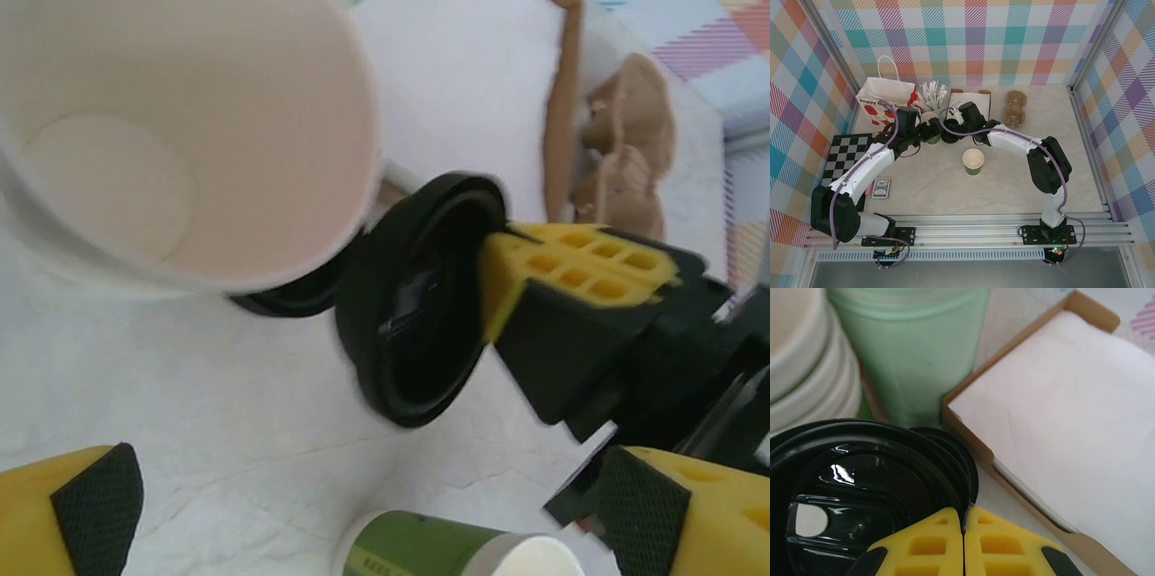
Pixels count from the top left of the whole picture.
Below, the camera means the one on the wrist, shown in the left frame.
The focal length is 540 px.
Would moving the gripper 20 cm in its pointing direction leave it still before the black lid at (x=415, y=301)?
No.
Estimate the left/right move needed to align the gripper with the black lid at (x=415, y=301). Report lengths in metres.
0.018 m to the right.
